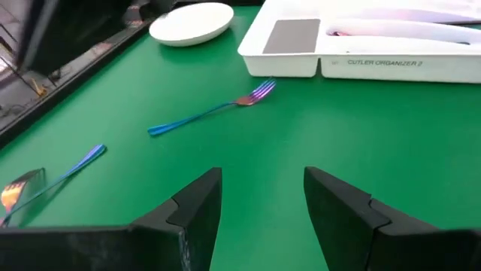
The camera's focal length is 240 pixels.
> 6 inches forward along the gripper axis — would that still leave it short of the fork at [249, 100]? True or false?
true
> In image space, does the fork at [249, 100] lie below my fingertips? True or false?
False.
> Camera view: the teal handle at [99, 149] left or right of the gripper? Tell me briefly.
Left, I think.
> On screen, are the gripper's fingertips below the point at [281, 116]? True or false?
True.
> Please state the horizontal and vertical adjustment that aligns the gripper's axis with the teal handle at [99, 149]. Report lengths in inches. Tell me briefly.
It's 8.6 inches to the left and 3.1 inches down.
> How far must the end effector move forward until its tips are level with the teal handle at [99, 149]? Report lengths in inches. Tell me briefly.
Around 9.0 inches to go.
